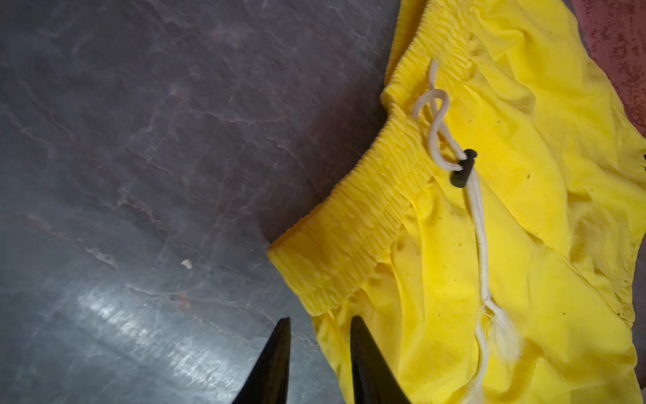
So, is the yellow shorts @ <378, 257> more than 2.2 cm away from the straight line the gripper's pointing along? -> Yes.
Which way, right or left, must a person slide the pale drawstring @ <501, 331> in this image to put it in line with the gripper? -> Left.
does moving the yellow shorts @ <378, 257> to the pale drawstring @ <501, 331> mean bringing it closer to the camera or farther from the camera? -> Farther.
Which direction in the image, down or up, should the pale drawstring @ <501, 331> be moved toward the yellow shorts @ <378, 257>? -> Up.
